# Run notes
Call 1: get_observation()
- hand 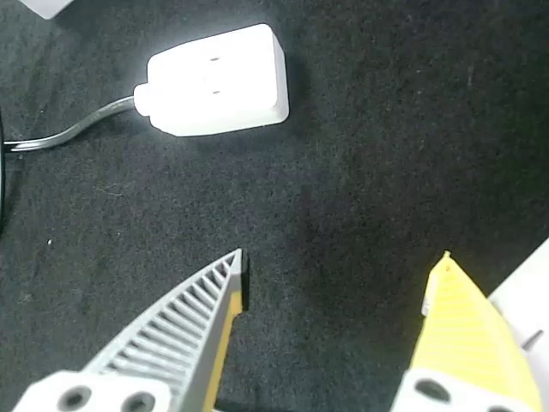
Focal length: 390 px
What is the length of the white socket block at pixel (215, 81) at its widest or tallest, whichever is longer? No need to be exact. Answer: Approximately 51 mm
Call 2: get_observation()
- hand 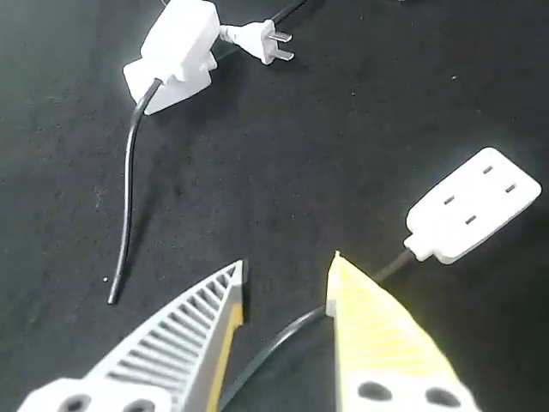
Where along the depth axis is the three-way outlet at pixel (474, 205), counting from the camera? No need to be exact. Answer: Approximately 152 mm
